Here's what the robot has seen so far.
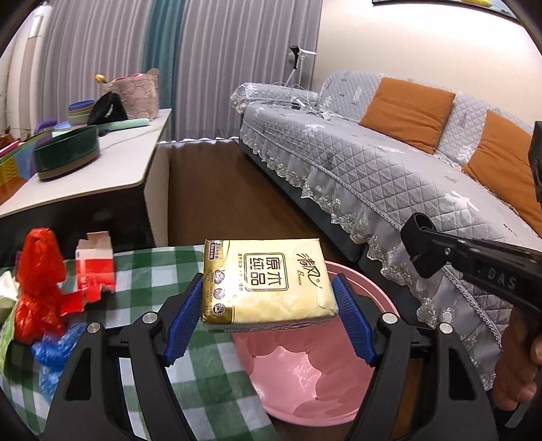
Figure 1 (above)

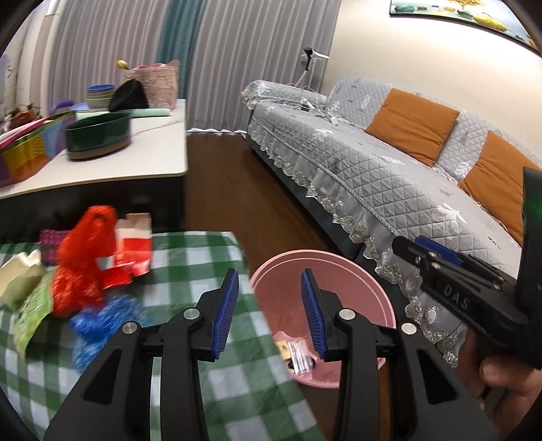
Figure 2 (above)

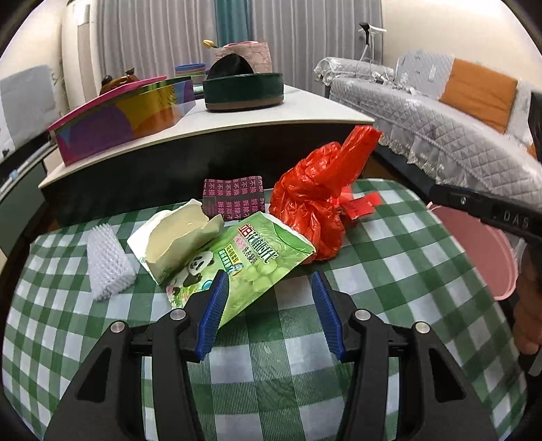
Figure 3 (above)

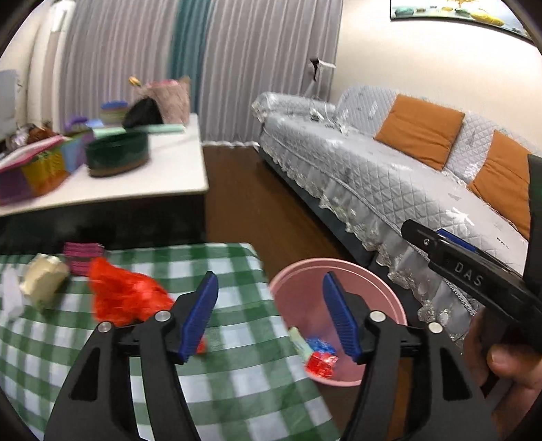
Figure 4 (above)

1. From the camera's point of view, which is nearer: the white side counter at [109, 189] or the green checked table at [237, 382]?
green checked table
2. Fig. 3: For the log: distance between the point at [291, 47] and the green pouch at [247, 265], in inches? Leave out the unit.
87.0
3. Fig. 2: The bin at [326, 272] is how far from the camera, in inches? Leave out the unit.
15.5
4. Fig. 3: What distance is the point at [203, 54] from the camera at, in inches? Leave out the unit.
56.9
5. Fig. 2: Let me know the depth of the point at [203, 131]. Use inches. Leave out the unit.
78.0
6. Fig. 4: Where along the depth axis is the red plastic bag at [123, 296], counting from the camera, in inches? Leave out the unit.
6.6
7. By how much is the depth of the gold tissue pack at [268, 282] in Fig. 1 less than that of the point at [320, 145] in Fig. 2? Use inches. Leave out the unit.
26.9
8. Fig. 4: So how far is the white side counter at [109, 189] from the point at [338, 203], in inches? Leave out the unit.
29.2
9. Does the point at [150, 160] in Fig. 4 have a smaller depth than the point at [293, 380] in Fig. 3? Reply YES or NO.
NO.
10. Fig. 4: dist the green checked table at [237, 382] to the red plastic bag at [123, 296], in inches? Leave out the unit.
5.7
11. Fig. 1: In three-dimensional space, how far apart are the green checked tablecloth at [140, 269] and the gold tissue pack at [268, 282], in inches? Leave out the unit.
7.9
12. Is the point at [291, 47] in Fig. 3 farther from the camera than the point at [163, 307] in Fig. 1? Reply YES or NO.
YES.
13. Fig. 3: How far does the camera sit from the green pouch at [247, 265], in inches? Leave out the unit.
6.0
